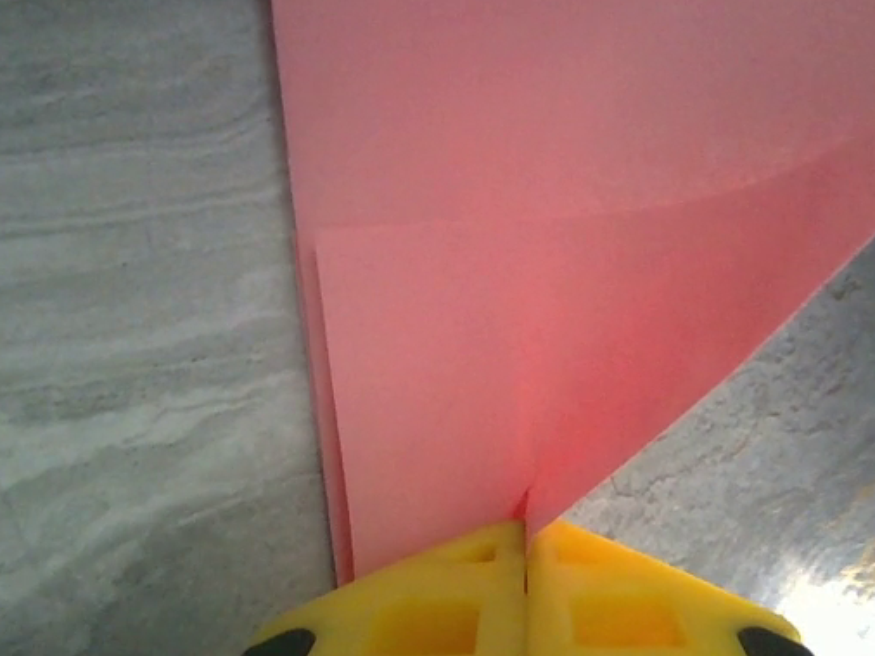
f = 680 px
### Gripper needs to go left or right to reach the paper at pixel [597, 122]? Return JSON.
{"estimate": "right"}

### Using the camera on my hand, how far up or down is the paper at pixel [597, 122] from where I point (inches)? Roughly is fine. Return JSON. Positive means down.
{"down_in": -2}

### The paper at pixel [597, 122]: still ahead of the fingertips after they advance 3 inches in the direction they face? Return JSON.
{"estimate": false}

